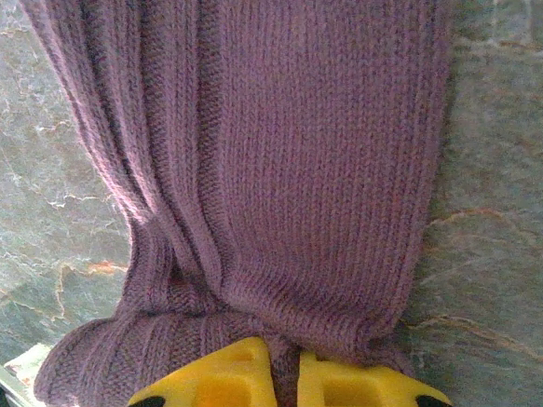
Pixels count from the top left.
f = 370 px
Along where the gripper points, the separation between its tips and the dark purple ribbed fabric sock at (259, 133) is 1.1 centimeters.
Before approaching the dark purple ribbed fabric sock at (259, 133), the arm must first move 0.7 centimeters to the left and 5.4 centimeters up.
